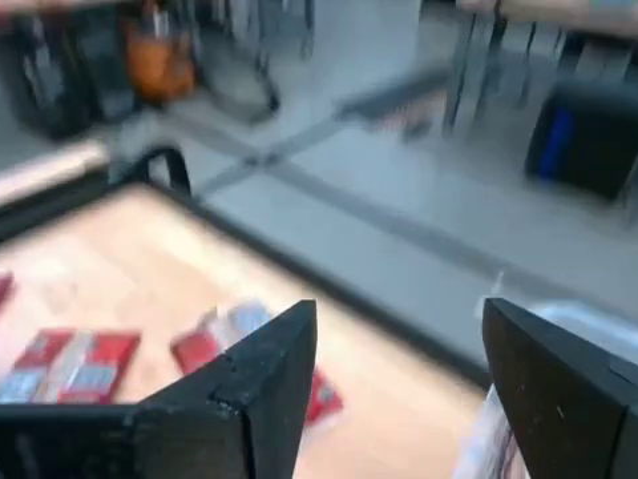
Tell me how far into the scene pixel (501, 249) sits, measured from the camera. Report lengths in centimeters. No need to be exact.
176
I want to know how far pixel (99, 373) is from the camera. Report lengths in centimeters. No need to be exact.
41
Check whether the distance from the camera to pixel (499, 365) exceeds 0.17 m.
no
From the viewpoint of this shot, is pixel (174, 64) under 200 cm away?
no
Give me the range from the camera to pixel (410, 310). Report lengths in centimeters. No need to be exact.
153
